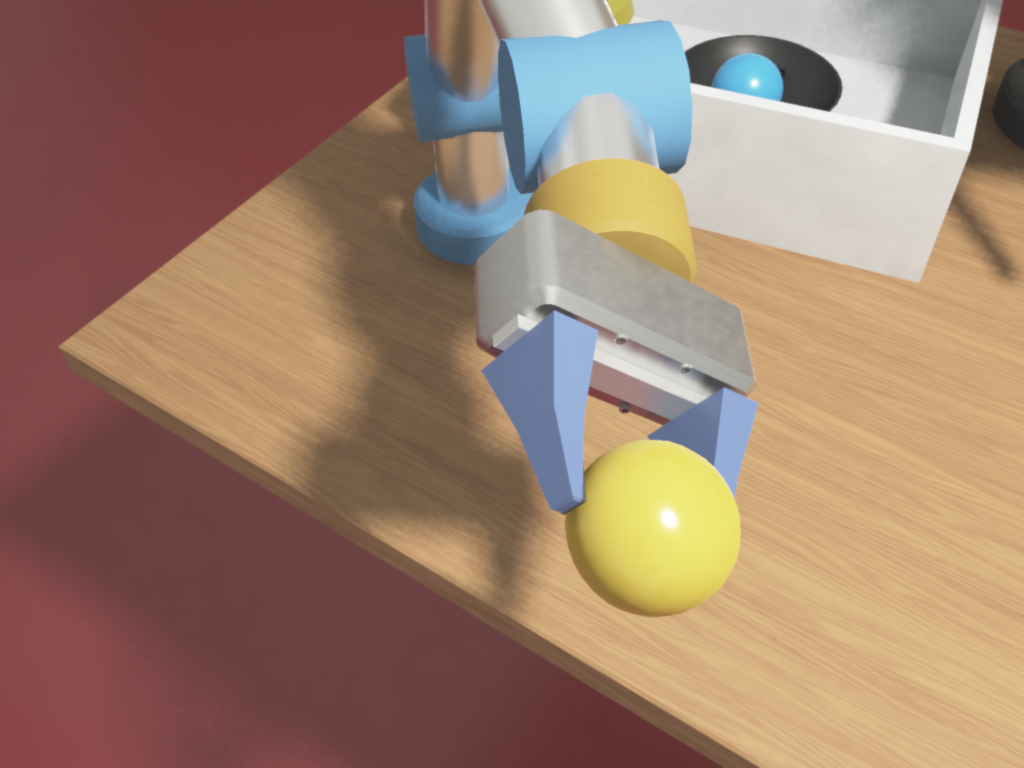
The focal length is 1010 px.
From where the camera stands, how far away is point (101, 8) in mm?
2842

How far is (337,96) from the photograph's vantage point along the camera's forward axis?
2527mm

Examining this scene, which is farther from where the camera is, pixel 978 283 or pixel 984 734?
pixel 978 283

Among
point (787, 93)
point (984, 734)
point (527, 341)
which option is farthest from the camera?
point (787, 93)

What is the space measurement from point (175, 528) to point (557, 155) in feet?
4.688

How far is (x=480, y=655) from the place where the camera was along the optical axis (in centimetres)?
153.3

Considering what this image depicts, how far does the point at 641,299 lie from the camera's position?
387 mm

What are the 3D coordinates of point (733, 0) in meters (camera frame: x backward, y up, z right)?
(-0.966, 0.368, 0.213)

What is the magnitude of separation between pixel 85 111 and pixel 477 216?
209.8cm

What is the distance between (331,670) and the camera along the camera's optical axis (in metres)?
1.523

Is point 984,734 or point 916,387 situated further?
point 916,387

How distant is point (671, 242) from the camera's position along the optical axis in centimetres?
40.2

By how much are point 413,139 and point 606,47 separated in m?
0.466

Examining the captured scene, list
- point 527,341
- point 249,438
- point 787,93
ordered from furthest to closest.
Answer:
point 787,93
point 249,438
point 527,341

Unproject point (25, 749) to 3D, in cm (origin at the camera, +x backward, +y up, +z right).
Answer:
(-145.4, -52.8, -70.3)

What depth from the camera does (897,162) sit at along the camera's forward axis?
698 millimetres

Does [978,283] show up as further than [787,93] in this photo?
No

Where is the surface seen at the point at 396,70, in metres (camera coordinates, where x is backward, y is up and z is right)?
(-2.598, 0.809, -0.298)

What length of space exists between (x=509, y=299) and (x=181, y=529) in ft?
4.804

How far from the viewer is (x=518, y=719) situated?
4.810 ft

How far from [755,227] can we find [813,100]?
188 mm

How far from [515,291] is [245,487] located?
1.473 m

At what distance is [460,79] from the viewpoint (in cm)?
65.8
